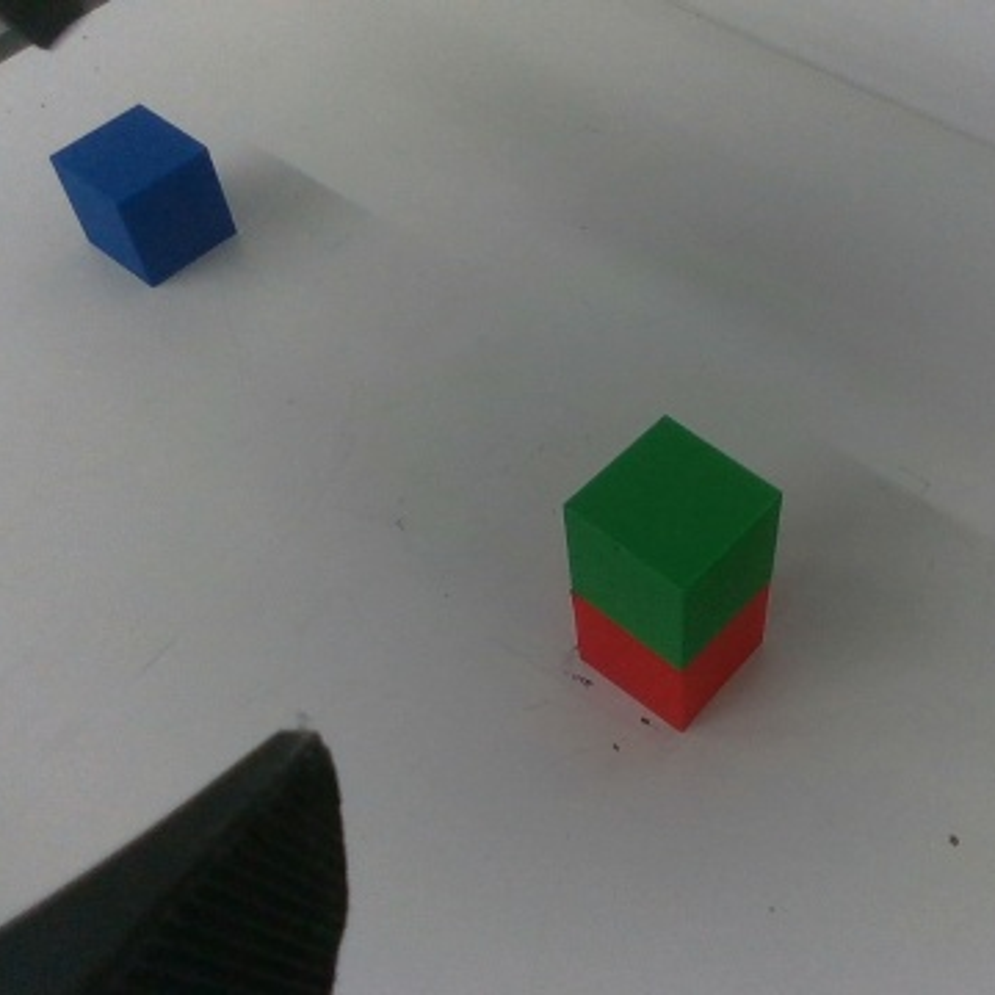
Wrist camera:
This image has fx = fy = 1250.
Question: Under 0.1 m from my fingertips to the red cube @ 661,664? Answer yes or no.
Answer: No

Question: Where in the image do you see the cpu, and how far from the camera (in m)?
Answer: Cpu not visible

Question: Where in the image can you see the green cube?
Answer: 670,520

